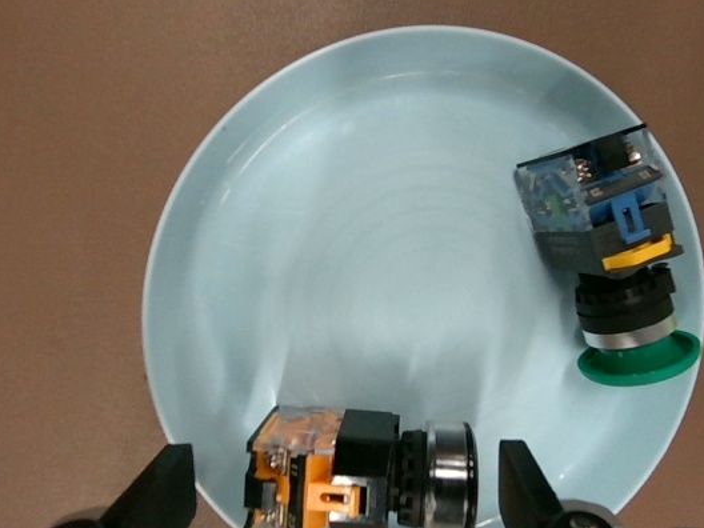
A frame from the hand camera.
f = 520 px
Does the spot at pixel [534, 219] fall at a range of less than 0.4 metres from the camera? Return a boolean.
true

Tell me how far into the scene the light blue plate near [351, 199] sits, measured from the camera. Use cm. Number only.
17.6

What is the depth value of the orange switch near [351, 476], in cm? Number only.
14.4

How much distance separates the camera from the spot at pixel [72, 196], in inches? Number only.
6.7

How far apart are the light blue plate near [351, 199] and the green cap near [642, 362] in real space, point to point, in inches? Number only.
4.2

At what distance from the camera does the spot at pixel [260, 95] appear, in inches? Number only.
6.0

